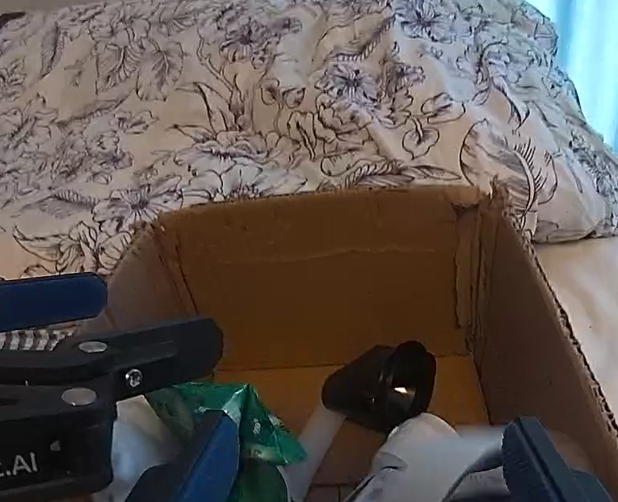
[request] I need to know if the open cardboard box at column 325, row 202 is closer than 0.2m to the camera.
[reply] No.
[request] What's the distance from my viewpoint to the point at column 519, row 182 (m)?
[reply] 0.387m or so.
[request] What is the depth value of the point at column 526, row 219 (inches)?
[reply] 15.5in.
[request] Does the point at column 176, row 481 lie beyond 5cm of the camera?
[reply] Yes.
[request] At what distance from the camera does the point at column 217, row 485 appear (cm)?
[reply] About 9.6cm from the camera.
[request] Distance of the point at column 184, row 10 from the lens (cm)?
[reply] 67.7cm or so.
